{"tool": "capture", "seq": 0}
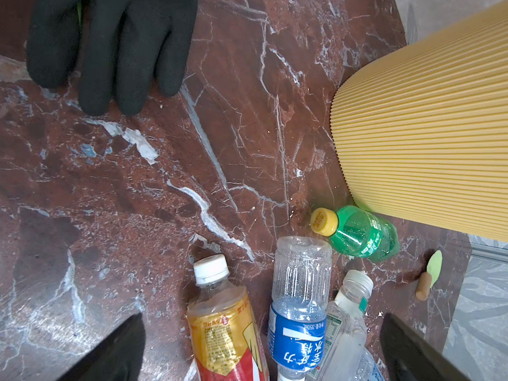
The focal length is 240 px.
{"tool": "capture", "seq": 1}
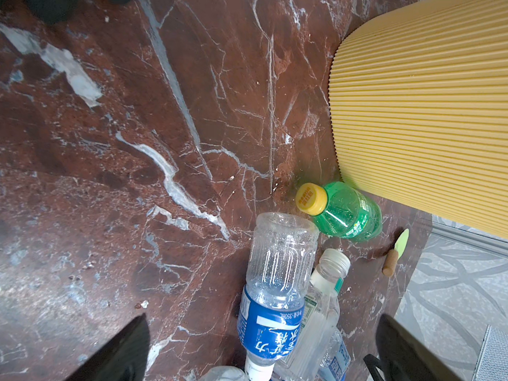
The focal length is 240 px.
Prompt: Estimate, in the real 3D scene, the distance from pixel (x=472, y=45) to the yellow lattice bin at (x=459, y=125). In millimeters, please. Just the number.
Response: 56

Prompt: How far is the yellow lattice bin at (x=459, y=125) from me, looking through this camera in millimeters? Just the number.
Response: 196

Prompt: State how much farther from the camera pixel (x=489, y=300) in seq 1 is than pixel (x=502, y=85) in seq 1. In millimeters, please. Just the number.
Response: 512

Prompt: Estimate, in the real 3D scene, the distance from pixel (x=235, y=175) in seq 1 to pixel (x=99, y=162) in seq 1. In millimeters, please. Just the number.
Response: 108

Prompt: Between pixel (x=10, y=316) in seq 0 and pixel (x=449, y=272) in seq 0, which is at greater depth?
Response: pixel (x=449, y=272) in seq 0

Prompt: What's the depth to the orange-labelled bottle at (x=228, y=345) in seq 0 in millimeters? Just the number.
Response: 201

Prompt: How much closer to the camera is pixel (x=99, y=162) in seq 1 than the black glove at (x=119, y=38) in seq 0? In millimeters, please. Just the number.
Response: 26

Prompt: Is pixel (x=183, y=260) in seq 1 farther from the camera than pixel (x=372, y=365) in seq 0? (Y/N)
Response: N

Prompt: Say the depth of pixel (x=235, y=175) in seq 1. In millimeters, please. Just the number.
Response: 228

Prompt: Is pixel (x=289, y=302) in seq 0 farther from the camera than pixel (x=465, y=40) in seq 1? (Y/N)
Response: Y

